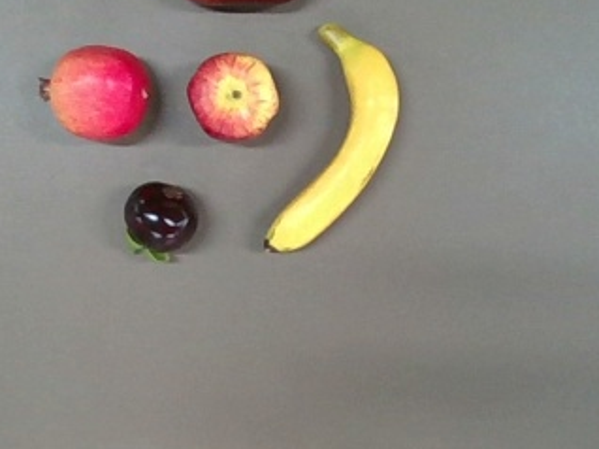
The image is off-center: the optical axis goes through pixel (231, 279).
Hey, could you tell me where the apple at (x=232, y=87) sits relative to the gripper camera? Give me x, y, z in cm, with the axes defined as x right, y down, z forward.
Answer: [0.0, -14.6, 55.7]
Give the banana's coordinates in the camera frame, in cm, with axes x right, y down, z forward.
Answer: [7.3, -6.1, 59.8]
